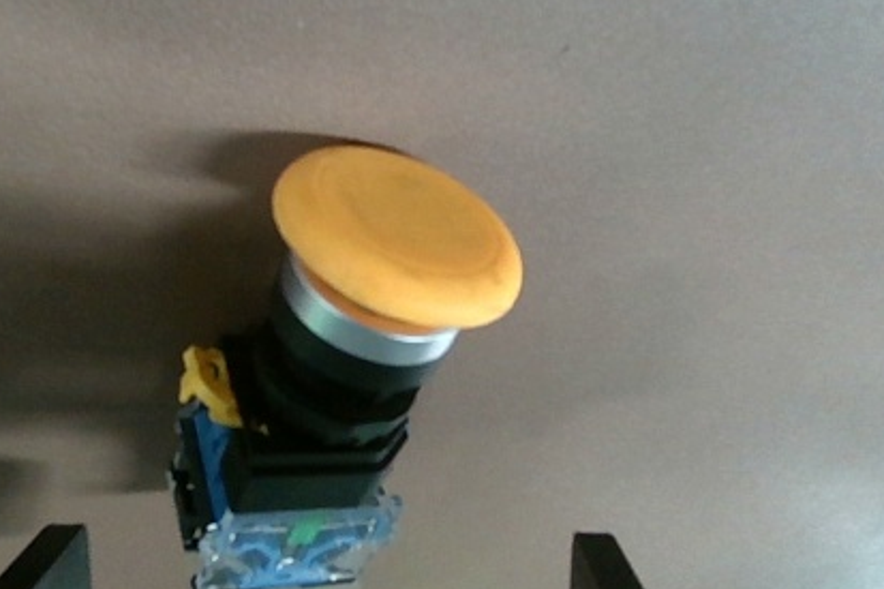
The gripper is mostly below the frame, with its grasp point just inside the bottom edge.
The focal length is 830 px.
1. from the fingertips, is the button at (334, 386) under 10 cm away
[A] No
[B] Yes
[B] Yes
